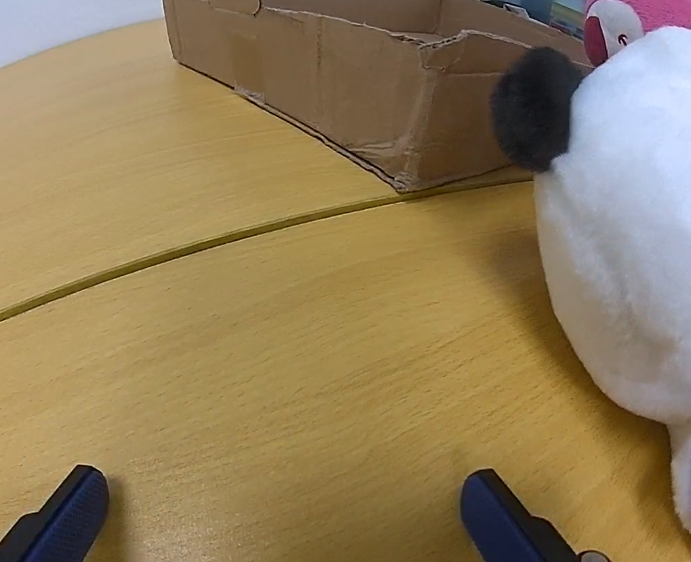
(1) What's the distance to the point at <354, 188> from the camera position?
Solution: About 22.6 cm.
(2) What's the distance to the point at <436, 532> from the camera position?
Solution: About 10.9 cm.
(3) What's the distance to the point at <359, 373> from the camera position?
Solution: About 14.6 cm.
